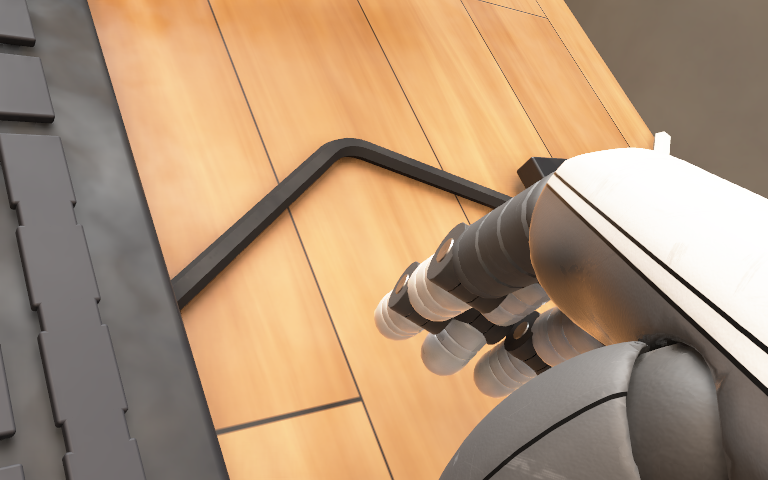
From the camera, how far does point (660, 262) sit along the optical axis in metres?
0.113

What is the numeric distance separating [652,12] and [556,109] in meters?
1.444

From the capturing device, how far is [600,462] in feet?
0.316

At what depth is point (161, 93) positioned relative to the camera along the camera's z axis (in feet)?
1.195

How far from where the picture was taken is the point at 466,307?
0.238 m

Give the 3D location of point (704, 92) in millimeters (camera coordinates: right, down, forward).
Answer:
(795, -366, 1751)

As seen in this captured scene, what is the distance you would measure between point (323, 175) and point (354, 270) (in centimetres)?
6.2

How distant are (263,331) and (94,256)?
0.272ft

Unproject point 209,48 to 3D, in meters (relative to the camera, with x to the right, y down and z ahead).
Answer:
(-0.100, -0.110, 0.404)

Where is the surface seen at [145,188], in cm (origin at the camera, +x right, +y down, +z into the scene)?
(-11.0, -2.4, 32.6)

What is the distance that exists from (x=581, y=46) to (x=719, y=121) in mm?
1189

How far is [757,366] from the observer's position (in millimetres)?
88

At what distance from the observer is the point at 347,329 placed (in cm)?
34.5

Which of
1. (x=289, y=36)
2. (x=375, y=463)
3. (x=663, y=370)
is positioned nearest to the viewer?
(x=663, y=370)

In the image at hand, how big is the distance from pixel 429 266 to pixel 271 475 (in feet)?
0.371

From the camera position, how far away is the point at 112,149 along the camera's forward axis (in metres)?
0.299

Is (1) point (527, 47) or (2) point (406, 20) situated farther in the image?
(1) point (527, 47)

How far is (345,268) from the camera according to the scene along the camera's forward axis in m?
0.367

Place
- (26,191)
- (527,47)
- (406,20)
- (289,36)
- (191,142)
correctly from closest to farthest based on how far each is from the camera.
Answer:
(26,191) → (191,142) → (289,36) → (406,20) → (527,47)

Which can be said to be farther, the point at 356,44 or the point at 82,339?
the point at 356,44

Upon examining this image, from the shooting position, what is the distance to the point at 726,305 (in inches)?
3.82

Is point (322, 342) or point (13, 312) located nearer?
point (13, 312)

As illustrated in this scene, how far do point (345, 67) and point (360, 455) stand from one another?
10.33 inches
